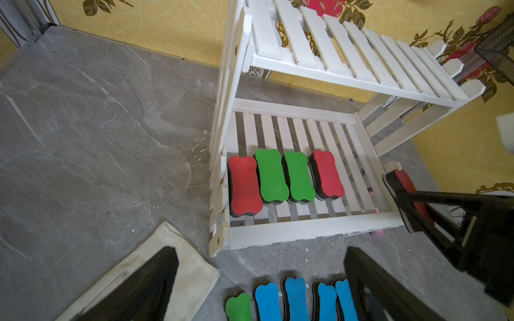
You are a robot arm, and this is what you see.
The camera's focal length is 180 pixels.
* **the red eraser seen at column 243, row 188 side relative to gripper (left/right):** left
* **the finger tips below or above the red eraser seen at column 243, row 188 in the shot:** below
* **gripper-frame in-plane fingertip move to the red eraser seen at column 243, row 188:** 17 mm to the left, then 41 mm down
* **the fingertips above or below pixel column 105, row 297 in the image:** above
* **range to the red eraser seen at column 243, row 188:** 213 mm
